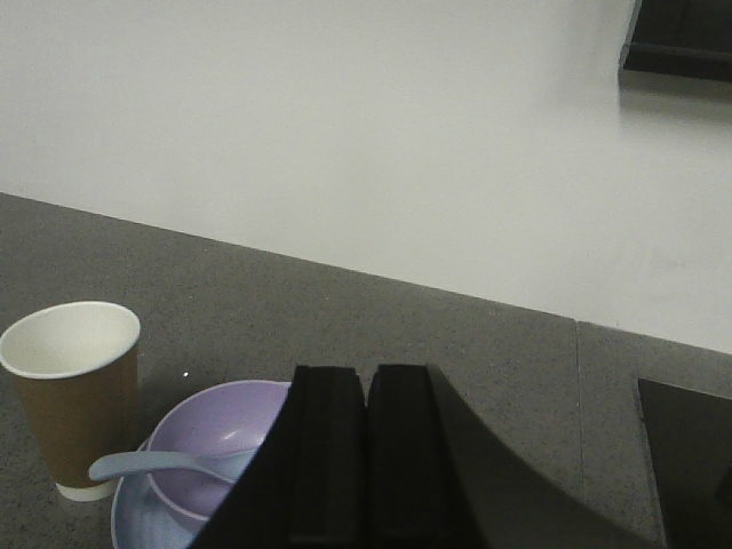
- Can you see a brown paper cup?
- yes
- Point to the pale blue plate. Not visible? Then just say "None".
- column 130, row 515
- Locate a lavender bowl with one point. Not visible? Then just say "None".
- column 212, row 434
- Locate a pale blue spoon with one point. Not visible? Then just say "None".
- column 150, row 464
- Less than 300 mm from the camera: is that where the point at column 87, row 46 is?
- no
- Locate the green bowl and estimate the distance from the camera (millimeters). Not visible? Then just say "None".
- None
